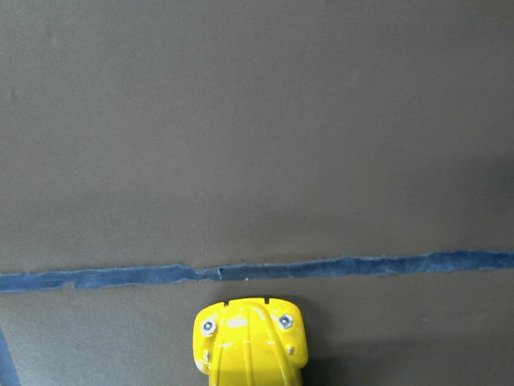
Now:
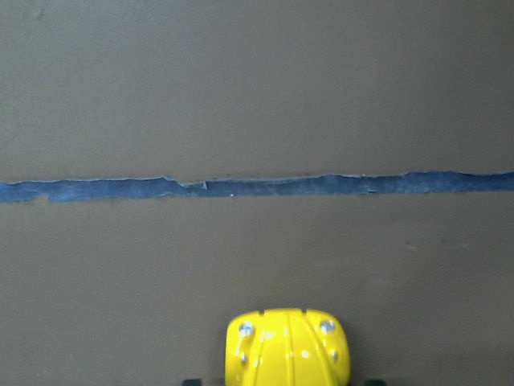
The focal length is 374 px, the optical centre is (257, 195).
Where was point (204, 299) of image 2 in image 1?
hidden
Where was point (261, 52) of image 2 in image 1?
[271, 127]
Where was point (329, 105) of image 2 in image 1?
[350, 185]
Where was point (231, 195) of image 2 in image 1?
[246, 278]
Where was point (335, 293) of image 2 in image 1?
[347, 358]
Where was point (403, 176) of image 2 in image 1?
[427, 257]
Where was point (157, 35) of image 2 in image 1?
[148, 114]
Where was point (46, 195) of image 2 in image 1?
[72, 283]
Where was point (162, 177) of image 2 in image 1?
[177, 265]
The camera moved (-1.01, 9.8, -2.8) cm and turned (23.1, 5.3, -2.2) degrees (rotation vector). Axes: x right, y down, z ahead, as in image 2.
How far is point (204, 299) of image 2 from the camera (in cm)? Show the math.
Same point in image 1: hidden, so can't triangulate
Depth by eye: about 15.8 cm
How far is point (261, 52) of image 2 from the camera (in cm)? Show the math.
Same point in image 1: (271, 127)
Lens distortion: small
Corrected for the turn = (271, 127) rotated by (-23.1, -5.3, 2.2) degrees = (236, 280)
Disparity in y = 280 - 52 = 228 px
Pixels from centre = 280 - 195 = 85 px
Depth = (focal length * move down - pixels from centre * move ahead) / disparity = (374 * 9.8 - 85 * (-2.8)) / 228 = (3665.2 - (-238)) / 228 = 3903.2 / 228 = 17.1 cm
